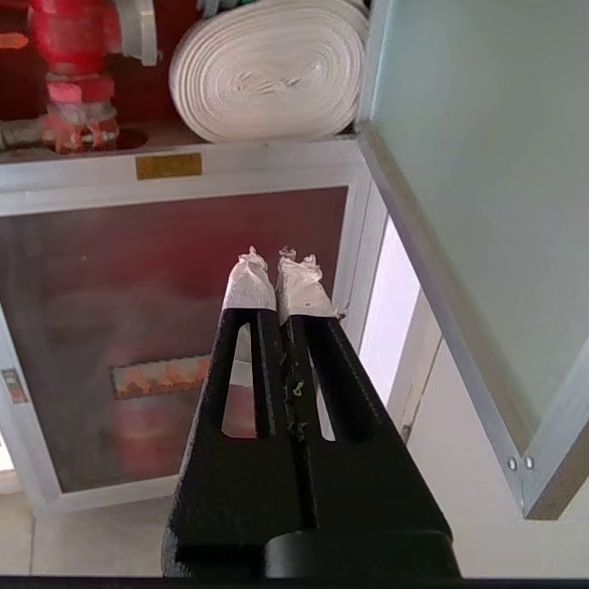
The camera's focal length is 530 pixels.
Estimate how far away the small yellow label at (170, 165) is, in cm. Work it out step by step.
Real span ≈ 9.3 cm
Edge pixels: (136, 168), (201, 164)
Span in pixels = √((201 − 136)² + (168 − 164)²) = 65 px
Distance from the camera = focal length × real span / span in pixels = 530 × 9.3 / 65 = 75.8 cm
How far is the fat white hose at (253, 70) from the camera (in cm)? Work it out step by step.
Real span ≈ 26.8 cm
Edge pixels: (170, 73), (361, 67)
Span in pixels = √((361 − 170)² + (73 − 67)²) = 191 px
Distance from the camera = focal length × real span / span in pixels = 530 × 26.8 / 191 = 74.4 cm
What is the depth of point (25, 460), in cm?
106.1
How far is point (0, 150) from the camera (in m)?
0.762
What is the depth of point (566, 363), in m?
0.309
